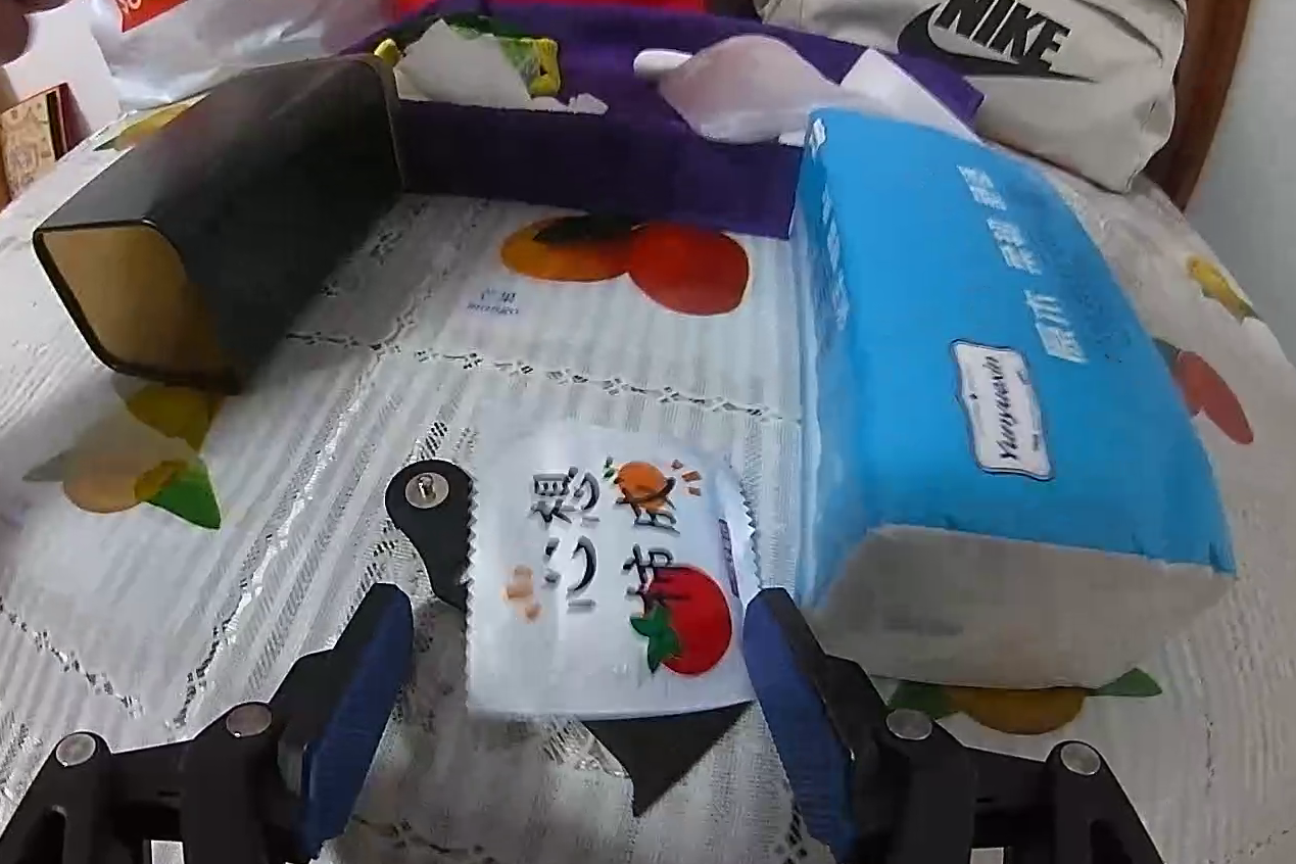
(1) If this photo were printed on thin paper and viewed through the back against a light, would the thin snack packet at pixel (614, 573) appear to the left or right of the blue tissue pack?
Solution: right
(2) From the camera's view, would pushing the blue tissue pack on its right side make it slide toward the thin snack packet at pixel (614, 573)?
Solution: yes
